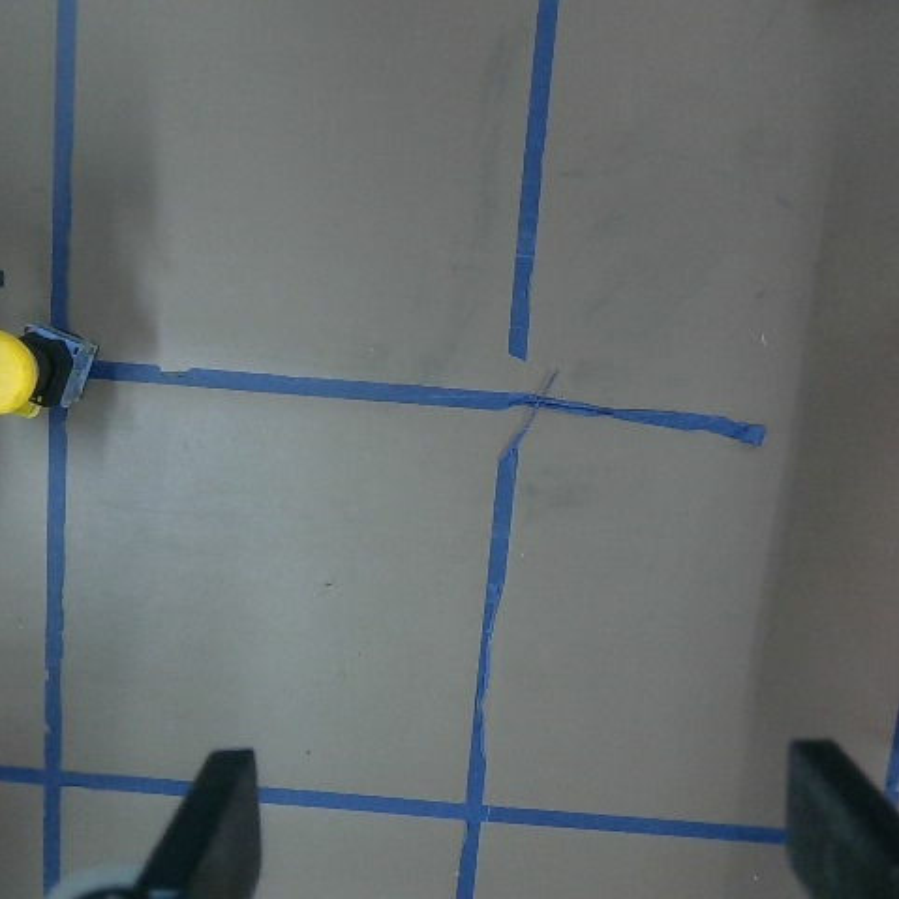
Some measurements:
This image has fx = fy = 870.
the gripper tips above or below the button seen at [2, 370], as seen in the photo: below
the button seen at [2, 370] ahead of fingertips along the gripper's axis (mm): 232
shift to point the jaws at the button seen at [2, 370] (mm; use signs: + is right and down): -213, -70
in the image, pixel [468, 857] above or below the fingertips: below
